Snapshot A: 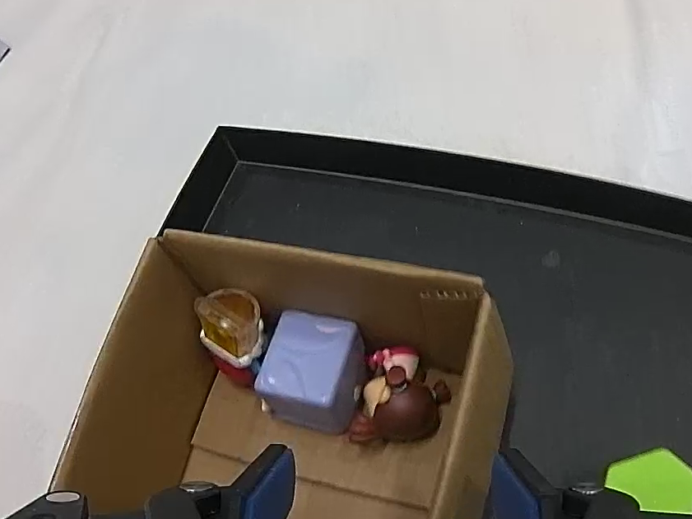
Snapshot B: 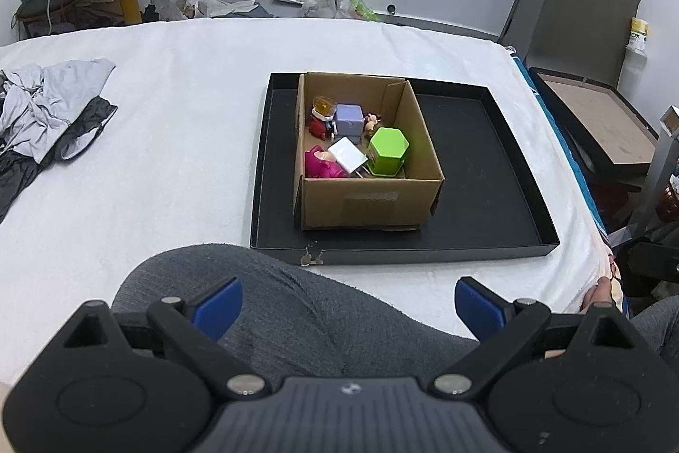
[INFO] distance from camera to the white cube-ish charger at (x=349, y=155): 48 centimeters
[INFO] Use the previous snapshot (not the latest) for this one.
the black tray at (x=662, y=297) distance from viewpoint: 32 centimeters
